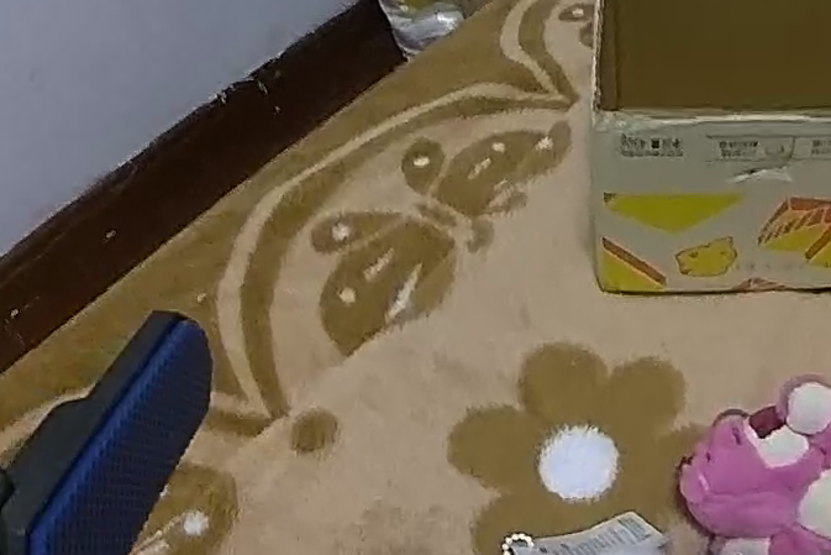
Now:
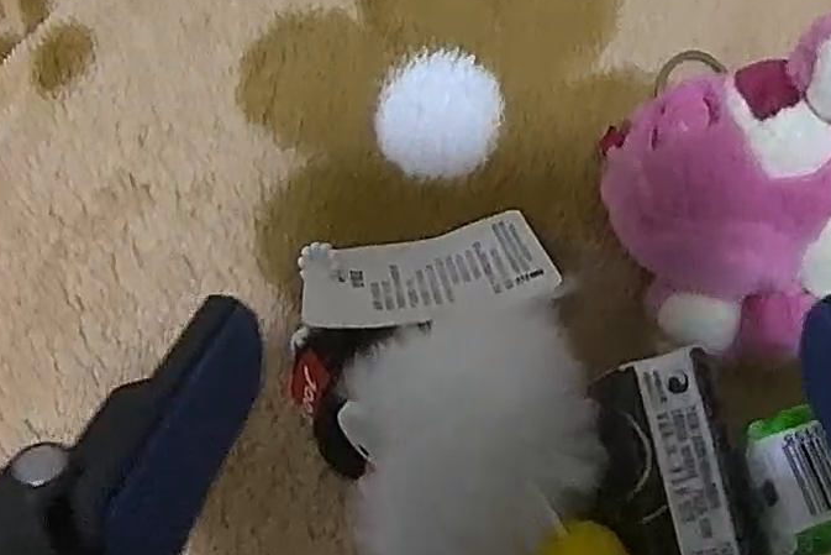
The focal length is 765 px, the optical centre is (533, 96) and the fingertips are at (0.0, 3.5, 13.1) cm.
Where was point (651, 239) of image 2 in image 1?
[710, 508]
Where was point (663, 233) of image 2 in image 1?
[717, 504]
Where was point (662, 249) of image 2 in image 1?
[717, 513]
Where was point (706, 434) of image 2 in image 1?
out of view
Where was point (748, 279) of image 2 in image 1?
[769, 524]
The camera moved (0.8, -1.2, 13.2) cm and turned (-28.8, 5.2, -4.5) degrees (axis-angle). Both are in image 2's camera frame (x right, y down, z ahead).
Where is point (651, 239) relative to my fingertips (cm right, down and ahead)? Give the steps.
In image 1: (710, 508)
Lens distortion: too large to triangulate
Estimated depth: about 14.5 cm
Right of the camera = (x - centre x) * depth / focal length = (651 - 533) * 14.5 / 765 = 2.2 cm
Down from the camera = (y - centre y) * depth / focal length = (239 - 96) * 14.5 / 765 = 2.7 cm
From the fingertips = (right, down, depth) - fingertips = (2.2, 2.7, 14.5) - (0.0, 3.5, 13.1) = (2.2, -0.8, 1.4) cm
Would closing now pinch that exact spot? no
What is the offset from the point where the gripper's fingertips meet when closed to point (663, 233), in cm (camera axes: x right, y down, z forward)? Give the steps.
In image 1: (717, 504)
Lens distortion: too large to triangulate
Estimated depth: about 14.3 cm
Right of the camera = (x - centre x) * depth / focal length = (663 - 533) * 14.3 / 765 = 2.4 cm
Down from the camera = (y - centre y) * depth / focal length = (233 - 96) * 14.3 / 765 = 2.6 cm
From the fingertips = (right, down, depth) - fingertips = (2.4, 2.6, 14.3) - (0.0, 3.5, 13.1) = (2.4, -0.9, 1.2) cm
Would closing now pinch that exact spot? maybe
